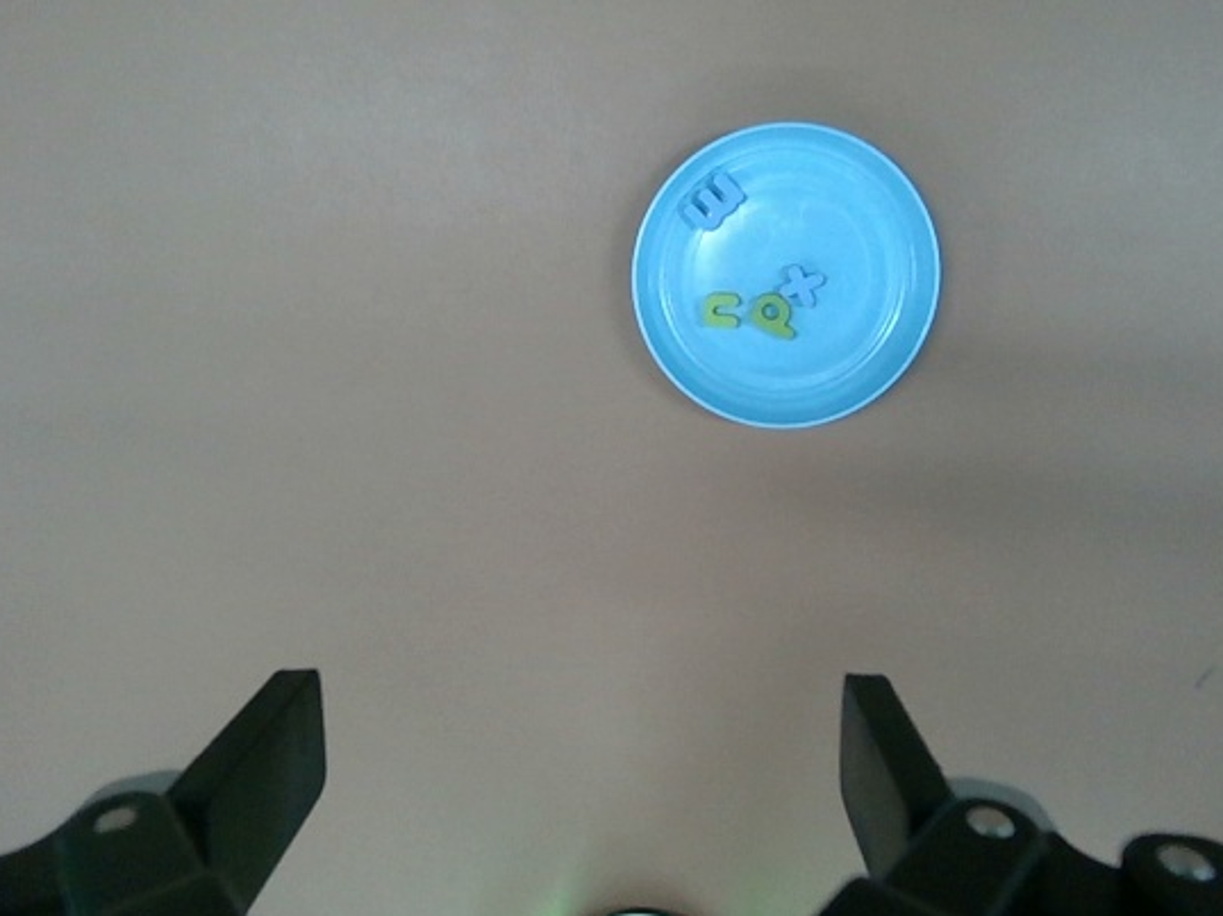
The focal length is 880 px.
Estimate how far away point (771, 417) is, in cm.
59.9
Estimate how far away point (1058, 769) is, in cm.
65.0
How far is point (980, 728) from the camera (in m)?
0.650
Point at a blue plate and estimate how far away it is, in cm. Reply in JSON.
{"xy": [869, 235], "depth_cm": 58.5}
